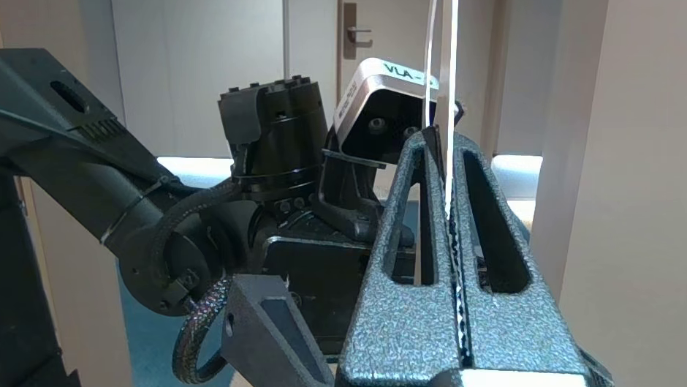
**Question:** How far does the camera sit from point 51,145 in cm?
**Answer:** 28.9

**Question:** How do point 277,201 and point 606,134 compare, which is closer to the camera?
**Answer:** point 277,201

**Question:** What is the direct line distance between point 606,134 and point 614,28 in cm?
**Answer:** 15.3

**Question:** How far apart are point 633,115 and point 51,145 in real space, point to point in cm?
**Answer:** 68.7

